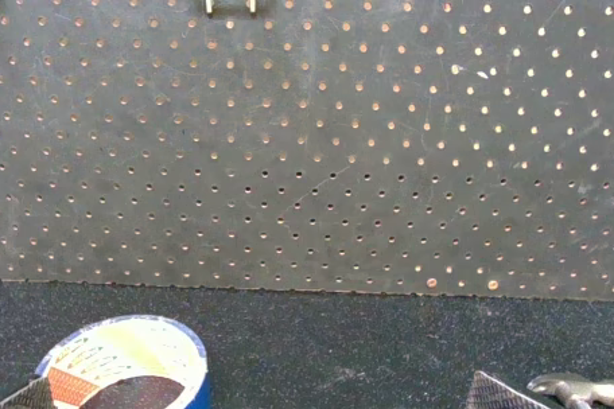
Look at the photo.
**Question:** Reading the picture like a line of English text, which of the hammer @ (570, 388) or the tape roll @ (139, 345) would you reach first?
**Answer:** the tape roll

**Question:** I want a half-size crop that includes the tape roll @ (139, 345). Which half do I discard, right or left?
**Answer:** right

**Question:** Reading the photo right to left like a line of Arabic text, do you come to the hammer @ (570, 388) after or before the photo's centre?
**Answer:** before

